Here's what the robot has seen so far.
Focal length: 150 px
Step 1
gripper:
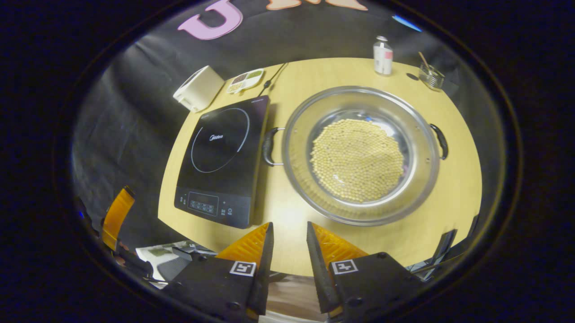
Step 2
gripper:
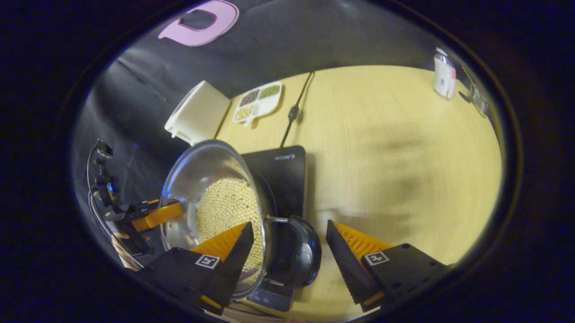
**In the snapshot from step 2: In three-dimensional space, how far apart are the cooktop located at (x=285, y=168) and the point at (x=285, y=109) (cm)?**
20.9

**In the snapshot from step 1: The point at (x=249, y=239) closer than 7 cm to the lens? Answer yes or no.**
no

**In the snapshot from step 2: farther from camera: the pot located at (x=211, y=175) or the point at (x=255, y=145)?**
point at (x=255, y=145)

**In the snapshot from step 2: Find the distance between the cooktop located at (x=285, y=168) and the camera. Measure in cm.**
21.9

